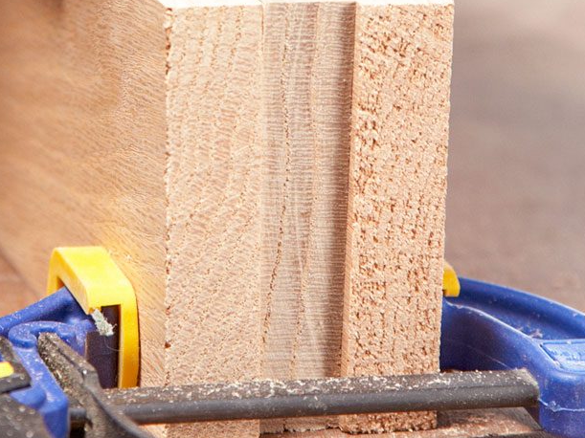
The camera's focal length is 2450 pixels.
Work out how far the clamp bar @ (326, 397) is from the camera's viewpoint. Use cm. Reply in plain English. The camera is separated from the clamp bar @ (326, 397) by 50.8 centimetres.
